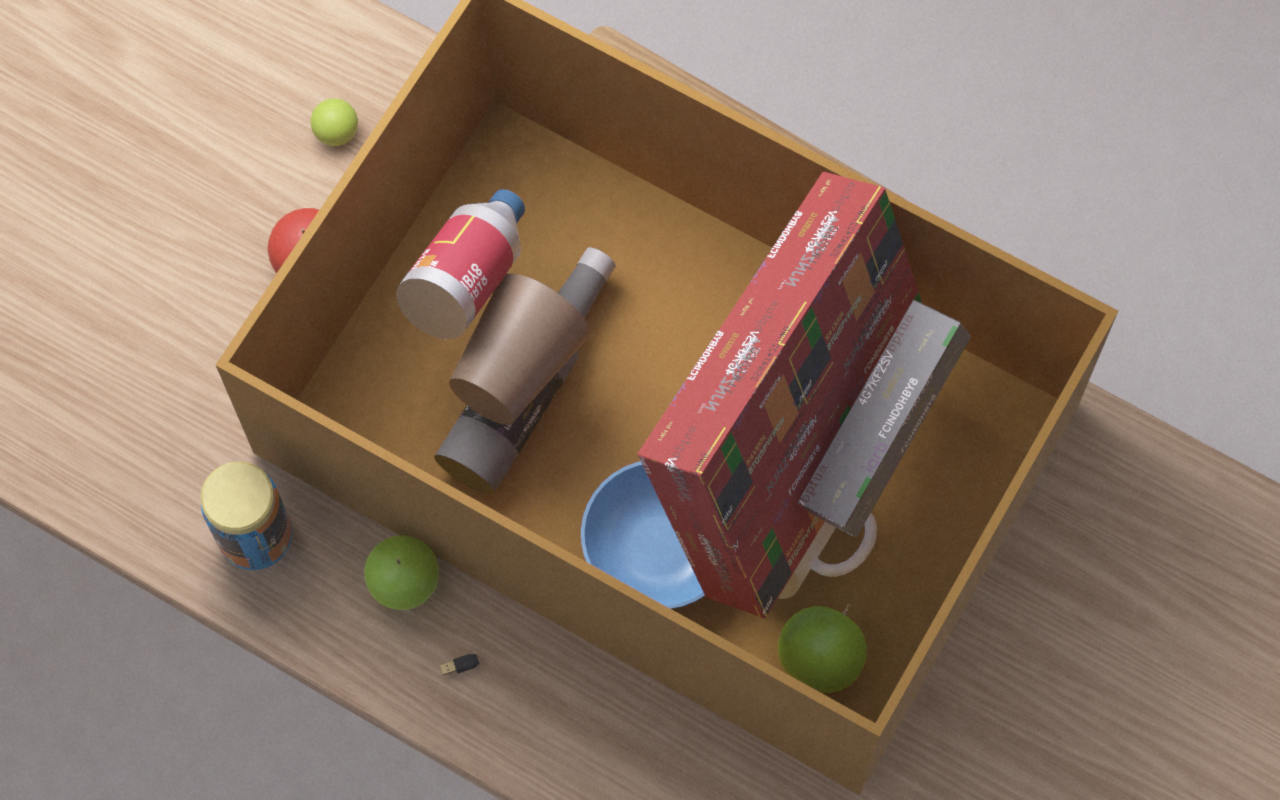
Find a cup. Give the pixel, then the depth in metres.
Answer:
(517, 348), 2.301 metres

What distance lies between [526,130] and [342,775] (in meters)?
0.881

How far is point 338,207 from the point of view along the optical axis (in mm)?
2280

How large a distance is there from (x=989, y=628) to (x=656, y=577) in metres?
0.286

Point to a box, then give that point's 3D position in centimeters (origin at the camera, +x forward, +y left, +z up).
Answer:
(779, 392), at (215.9, -10.8, 0.6)

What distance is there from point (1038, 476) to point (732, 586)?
0.342m

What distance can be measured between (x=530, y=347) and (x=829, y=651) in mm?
350

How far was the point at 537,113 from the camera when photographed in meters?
2.506

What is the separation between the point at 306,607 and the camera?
238.0 centimetres

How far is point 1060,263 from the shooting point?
10.718 ft

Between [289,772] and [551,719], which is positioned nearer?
[551,719]

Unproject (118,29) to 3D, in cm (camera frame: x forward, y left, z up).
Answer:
(256.5, 47.9, 34.0)

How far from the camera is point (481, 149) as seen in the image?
2.519 metres

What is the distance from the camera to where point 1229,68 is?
3350 mm

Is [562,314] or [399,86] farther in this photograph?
[399,86]

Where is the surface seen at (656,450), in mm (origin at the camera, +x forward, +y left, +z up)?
(2118, -13, -38)

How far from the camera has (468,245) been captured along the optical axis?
2289 millimetres

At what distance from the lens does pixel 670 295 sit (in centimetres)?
247.0

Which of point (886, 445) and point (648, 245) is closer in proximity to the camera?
point (886, 445)
